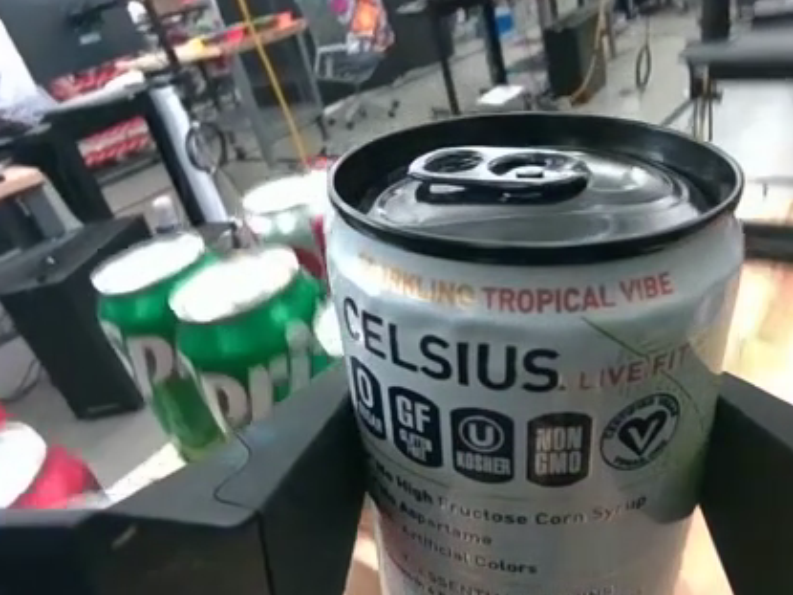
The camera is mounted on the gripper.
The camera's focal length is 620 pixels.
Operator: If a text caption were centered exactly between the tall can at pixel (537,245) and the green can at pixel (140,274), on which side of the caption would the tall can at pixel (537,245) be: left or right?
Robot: Right
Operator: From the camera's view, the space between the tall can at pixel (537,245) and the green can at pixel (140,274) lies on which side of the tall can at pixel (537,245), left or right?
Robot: Left
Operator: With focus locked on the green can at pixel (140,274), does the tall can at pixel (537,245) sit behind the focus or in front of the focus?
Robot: In front of the focus
